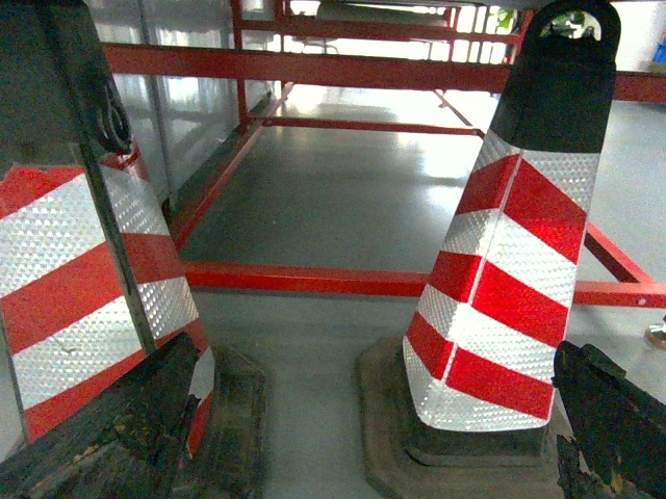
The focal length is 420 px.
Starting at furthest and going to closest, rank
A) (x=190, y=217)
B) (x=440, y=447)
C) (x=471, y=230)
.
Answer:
1. (x=190, y=217)
2. (x=440, y=447)
3. (x=471, y=230)

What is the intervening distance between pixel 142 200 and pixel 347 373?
524 mm

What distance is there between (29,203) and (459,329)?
49.6 centimetres

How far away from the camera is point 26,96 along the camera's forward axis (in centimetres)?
33.4

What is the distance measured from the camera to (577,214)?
490mm

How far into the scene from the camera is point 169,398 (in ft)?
0.287

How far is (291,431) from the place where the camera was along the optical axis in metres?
0.716

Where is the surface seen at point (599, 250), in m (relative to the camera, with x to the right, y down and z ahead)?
(0.654, -0.024, 1.062)

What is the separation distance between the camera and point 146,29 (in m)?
1.060

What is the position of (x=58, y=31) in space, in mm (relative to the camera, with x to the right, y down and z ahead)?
(-219, -177, 324)

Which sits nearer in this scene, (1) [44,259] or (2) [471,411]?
(1) [44,259]

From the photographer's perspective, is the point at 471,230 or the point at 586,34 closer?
the point at 586,34

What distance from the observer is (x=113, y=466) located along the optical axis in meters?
0.068

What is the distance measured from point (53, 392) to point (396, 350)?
0.586 metres

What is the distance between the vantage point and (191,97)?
4.652 feet

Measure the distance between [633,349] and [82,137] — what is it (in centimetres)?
109.5

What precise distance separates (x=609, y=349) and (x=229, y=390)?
818 mm

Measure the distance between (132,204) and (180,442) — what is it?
40.6cm

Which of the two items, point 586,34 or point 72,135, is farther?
point 586,34

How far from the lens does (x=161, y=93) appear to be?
1171mm

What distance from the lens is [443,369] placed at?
586 mm

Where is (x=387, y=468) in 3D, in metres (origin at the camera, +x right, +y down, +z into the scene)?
(0.069, 0.320, 0.640)

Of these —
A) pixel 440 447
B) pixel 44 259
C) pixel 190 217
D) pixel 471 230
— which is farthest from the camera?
pixel 190 217
